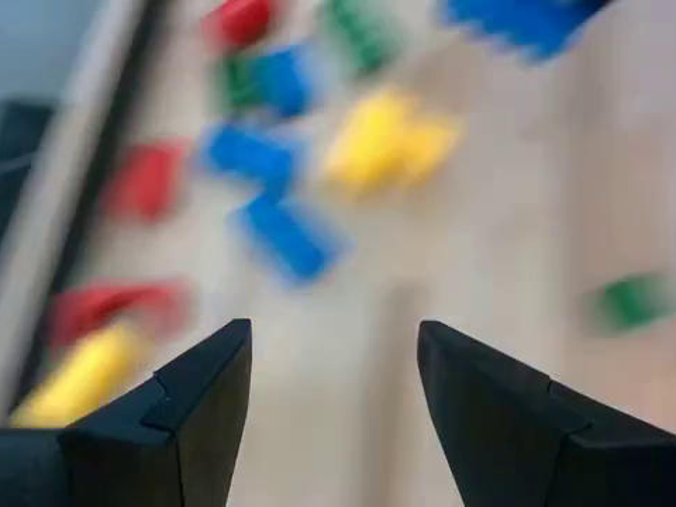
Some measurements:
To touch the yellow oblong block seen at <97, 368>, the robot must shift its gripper 12.1 centimetres to the left, 9.1 centimetres down and 12.3 centimetres forward.
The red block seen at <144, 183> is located 22.9 centimetres from the end effector's fingertips.
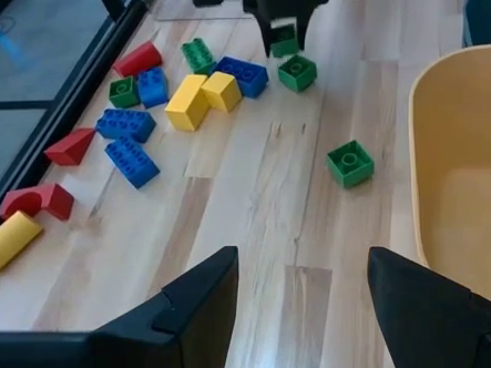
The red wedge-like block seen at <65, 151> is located 39.7 centimetres from the end effector's fingertips.
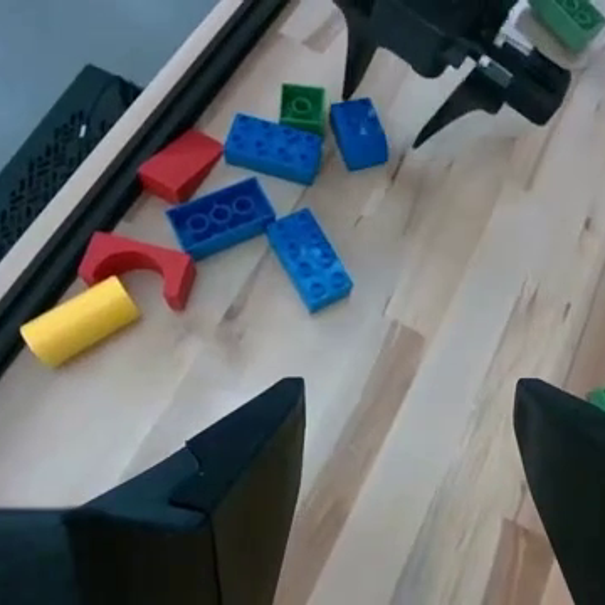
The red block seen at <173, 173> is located 30.5 centimetres from the end effector's fingertips.
